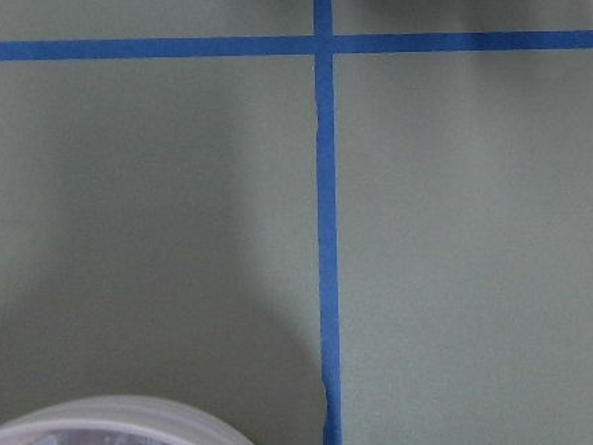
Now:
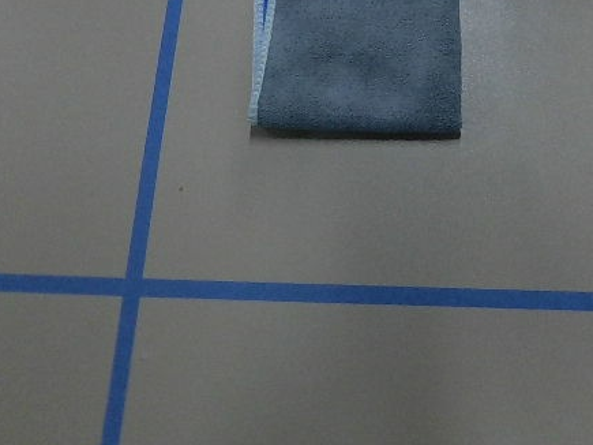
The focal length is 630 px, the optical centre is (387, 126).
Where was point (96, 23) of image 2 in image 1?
out of view
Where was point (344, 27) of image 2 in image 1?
out of view
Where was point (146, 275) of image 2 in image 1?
out of view
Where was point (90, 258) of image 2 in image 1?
out of view
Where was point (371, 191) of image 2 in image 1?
out of view
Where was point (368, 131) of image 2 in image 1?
out of view
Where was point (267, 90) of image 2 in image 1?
out of view
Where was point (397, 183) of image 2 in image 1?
out of view
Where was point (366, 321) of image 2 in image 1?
out of view
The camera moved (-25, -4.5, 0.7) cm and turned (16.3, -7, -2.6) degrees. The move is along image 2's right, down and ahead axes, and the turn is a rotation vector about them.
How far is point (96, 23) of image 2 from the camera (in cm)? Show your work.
Same point in image 1: out of view, so can't triangulate
Depth ≈ 40.3 cm
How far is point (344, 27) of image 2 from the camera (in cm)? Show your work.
Same point in image 1: out of view, so can't triangulate
Depth ≈ 38.3 cm
